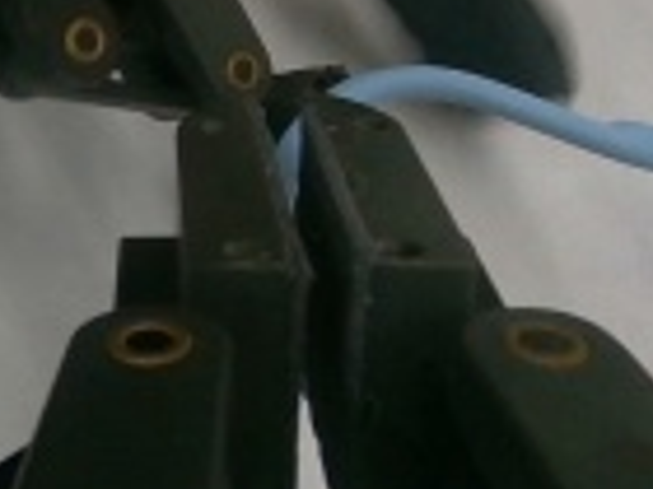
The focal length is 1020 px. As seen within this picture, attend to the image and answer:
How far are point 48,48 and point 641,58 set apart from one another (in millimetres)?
117

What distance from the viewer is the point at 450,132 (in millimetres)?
189

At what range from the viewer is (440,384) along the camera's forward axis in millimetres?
79

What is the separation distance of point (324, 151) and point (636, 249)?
10.3cm

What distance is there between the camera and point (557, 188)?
18.7 centimetres

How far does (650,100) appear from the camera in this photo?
192mm

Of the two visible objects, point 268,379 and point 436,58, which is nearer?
point 268,379

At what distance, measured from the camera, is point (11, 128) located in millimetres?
184

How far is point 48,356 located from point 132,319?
10.7cm

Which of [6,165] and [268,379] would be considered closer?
[268,379]

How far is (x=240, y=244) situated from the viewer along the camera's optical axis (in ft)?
0.263

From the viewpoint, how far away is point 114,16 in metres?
0.131

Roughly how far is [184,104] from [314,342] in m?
0.060

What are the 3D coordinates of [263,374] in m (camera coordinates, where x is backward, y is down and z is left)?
(-0.078, 0.010, 0.005)

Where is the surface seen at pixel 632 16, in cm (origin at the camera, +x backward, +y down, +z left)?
(-19.7, -4.3, -5.7)

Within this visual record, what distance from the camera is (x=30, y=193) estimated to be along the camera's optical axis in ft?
0.594

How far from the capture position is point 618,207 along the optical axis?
7.33 inches

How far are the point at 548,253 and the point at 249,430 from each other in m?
0.115

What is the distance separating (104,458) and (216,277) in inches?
0.81

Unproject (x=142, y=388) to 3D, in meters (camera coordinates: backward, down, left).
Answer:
(-0.066, 0.009, 0.012)
